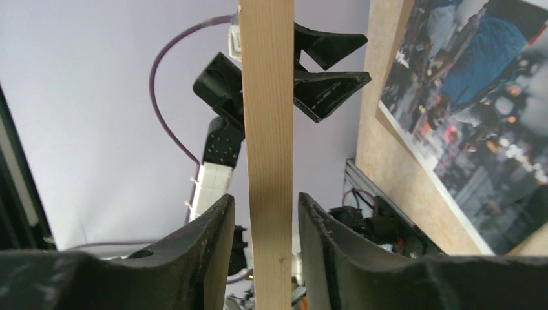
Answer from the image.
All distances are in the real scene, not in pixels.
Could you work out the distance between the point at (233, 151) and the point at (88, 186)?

60.9 centimetres

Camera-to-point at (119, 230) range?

88.3 centimetres

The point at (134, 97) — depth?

74.0 centimetres

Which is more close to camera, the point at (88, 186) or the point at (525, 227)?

The point at (525, 227)

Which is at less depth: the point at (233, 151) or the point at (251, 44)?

The point at (251, 44)

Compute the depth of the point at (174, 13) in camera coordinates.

68.1 centimetres

